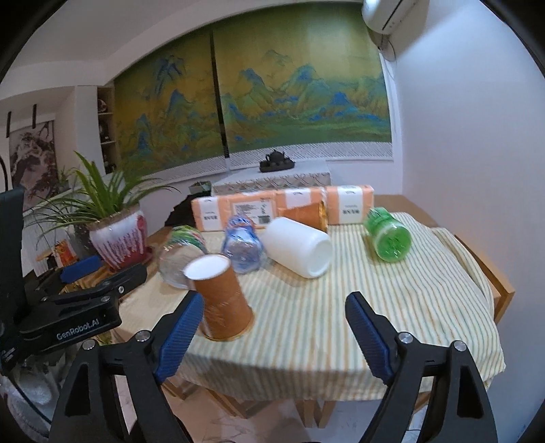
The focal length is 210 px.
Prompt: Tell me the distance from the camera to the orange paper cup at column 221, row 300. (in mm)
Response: Approx. 206 millimetres.

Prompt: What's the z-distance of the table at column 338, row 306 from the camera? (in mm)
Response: Approx. 249 millimetres.

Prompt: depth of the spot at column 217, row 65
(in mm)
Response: Approx. 1408 millimetres.

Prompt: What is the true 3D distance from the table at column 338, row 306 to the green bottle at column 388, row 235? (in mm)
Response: Approx. 141 millimetres.

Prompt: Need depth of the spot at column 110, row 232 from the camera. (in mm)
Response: Approx. 357 millimetres.

